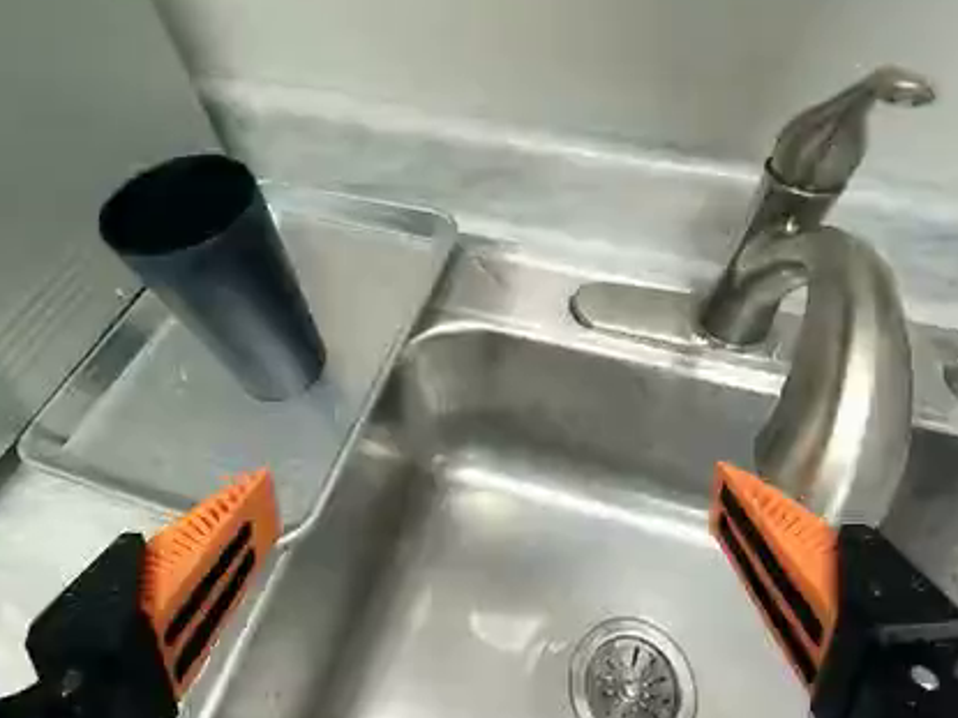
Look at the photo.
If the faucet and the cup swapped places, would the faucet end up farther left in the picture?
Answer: Yes
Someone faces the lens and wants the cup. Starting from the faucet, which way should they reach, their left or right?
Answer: Right
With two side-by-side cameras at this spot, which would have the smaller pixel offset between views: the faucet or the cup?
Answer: The cup
